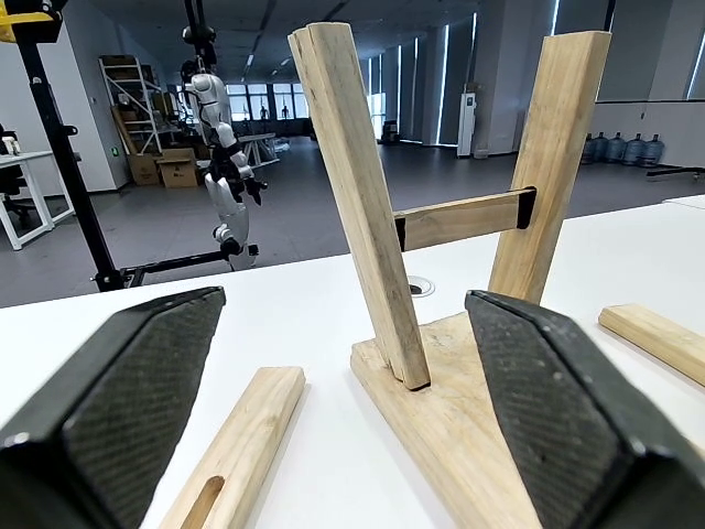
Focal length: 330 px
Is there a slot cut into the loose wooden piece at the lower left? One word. Yes
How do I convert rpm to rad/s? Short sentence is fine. Multiply the rpm by 2π/60, which is about 0.1047.
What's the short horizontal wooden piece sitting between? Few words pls The two wooden uprights
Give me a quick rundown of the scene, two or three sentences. A partly assembled wooden structure with two uprights, a crosspiece and a flat base sits on a white table, with loose wooden pieces on either side. Two dark gripper fingers frame the view at the bottom. Behind the table is a large room with a white and black robot on a black frame, shelving, cardboard boxes and blue water jugs.
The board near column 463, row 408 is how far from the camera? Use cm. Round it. approx. 22 centimeters
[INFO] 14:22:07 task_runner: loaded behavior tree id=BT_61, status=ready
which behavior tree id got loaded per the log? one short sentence The loaded behavior tree id is BT_61.
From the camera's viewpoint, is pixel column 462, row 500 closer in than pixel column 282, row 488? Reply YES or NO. YES
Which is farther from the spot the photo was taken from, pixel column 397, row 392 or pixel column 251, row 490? pixel column 397, row 392
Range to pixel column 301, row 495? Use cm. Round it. approx. 20 centimeters
